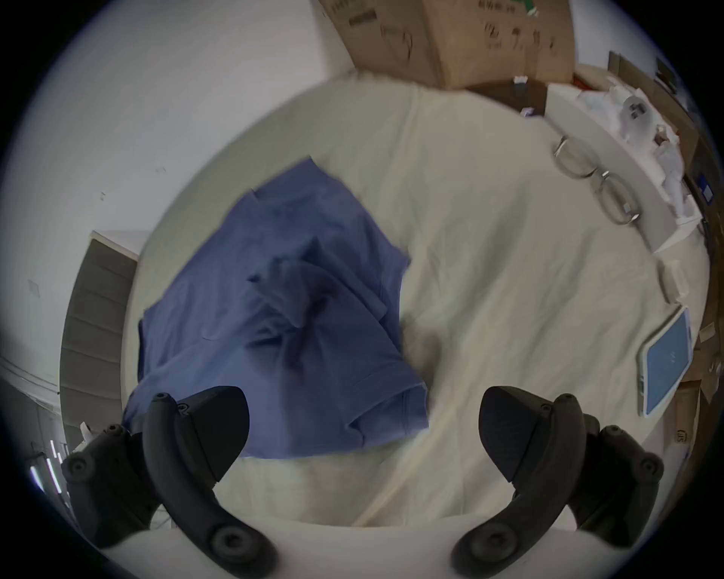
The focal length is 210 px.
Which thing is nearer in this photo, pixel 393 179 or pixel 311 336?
pixel 311 336

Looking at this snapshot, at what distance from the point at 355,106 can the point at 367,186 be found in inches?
11.30

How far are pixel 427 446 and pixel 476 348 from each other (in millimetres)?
84

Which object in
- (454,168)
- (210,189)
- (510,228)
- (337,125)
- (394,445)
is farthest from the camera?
(210,189)

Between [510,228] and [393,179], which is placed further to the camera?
[393,179]

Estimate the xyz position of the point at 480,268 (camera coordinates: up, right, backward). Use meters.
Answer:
(0.018, 0.099, -0.159)

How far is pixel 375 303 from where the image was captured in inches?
6.94

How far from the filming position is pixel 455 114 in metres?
0.239

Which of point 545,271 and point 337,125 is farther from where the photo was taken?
point 337,125

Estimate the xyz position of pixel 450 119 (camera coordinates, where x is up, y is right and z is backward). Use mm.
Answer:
(255, 133, -236)

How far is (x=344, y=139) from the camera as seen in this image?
29.3cm

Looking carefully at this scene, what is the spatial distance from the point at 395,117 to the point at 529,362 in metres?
0.381

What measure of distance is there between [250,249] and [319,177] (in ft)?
0.424

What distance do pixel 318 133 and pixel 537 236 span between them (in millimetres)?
399

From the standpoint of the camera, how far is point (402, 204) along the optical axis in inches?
8.12

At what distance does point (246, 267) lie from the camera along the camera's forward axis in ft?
0.805

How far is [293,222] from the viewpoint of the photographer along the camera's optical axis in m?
0.241

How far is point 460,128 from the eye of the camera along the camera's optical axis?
0.223m

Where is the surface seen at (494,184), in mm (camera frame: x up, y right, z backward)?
(111, 140, -179)

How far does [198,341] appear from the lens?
24.7cm

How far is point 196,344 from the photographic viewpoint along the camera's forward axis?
247 millimetres

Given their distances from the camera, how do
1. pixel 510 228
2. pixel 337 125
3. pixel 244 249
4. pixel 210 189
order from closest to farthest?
pixel 510 228
pixel 244 249
pixel 337 125
pixel 210 189

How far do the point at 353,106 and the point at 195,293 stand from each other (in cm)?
47.1
